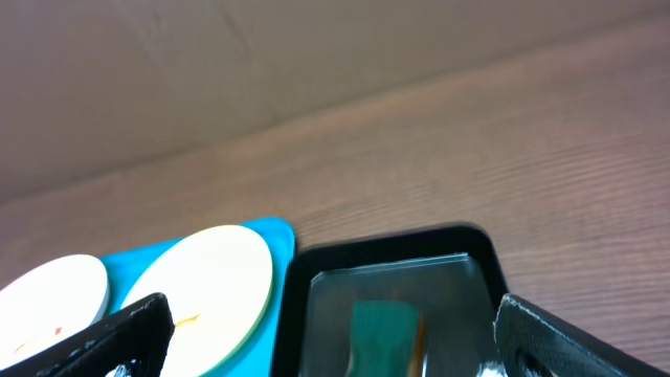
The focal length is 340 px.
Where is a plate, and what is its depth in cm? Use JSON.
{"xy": [210, 273], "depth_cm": 40.3}
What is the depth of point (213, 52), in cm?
55.1
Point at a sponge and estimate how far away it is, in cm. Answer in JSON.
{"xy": [387, 336], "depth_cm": 26.2}
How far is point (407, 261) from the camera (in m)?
0.331
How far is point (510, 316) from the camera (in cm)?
8.8
